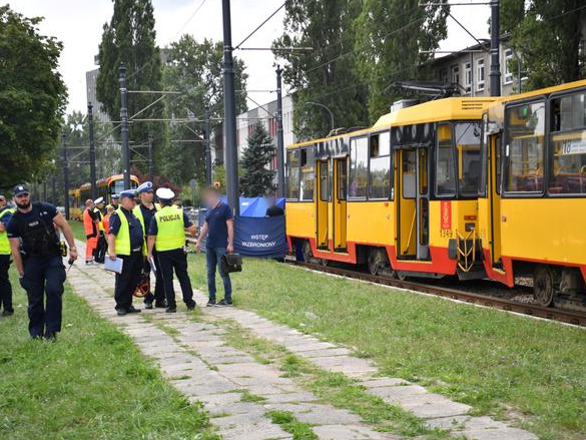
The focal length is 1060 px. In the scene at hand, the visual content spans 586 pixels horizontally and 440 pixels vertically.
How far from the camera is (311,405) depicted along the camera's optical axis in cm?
735

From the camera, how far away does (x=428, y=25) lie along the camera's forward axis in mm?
54347

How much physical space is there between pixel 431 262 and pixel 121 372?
1039cm

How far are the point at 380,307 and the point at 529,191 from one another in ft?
8.44

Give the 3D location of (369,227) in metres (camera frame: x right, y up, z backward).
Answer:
(1.51, -0.14, -20.97)

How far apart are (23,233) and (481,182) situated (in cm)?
786

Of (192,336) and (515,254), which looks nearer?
(192,336)

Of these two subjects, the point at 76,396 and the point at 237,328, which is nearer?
the point at 76,396

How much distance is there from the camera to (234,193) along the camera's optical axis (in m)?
24.1

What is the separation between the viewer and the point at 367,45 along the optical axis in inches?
2184

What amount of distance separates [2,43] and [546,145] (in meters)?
44.3

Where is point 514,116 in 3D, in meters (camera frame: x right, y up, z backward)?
(3.10, 1.45, -14.83)

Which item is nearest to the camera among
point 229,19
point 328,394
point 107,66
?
point 328,394

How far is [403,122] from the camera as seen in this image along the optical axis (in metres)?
19.2

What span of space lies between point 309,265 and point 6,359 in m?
15.5

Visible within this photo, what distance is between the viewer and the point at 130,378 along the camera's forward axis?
28.9 feet

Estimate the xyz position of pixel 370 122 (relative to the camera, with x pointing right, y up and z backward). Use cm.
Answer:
(438, 551, -6009)

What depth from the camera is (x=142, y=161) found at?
242ft

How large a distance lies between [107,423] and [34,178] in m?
58.8

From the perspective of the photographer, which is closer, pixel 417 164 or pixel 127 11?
pixel 417 164

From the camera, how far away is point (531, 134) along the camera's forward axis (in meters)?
14.3

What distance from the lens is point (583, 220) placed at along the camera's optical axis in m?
12.7

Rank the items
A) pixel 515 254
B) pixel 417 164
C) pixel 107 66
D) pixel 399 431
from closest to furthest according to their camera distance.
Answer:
pixel 399 431 < pixel 515 254 < pixel 417 164 < pixel 107 66
